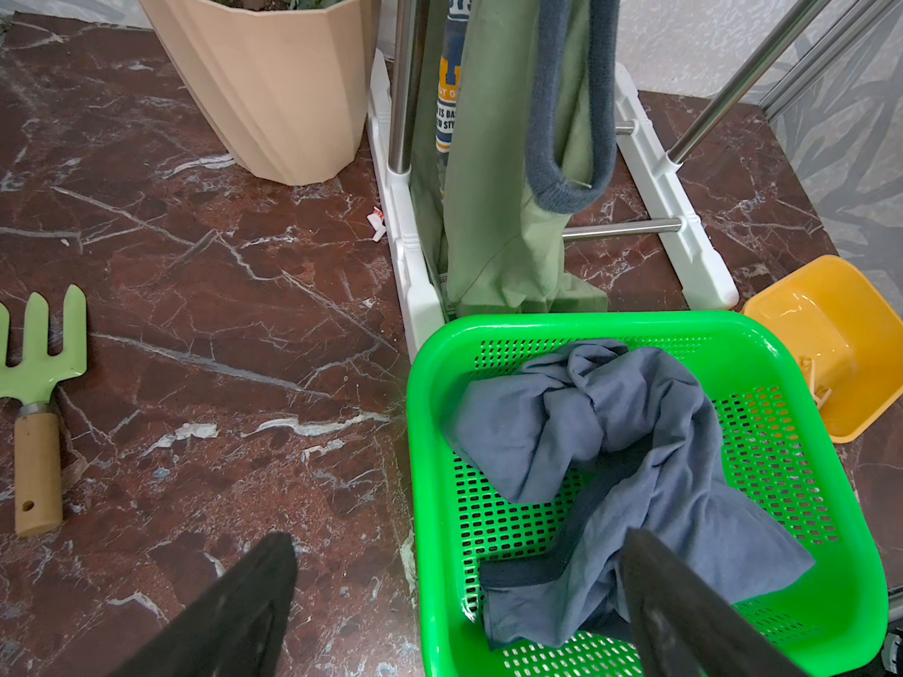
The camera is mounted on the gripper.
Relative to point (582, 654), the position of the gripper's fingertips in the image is higher.
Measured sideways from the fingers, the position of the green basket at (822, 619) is 29.2 centimeters to the right.
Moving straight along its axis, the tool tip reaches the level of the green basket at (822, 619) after 11.1 centimeters.
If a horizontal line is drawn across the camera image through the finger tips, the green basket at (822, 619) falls below it.
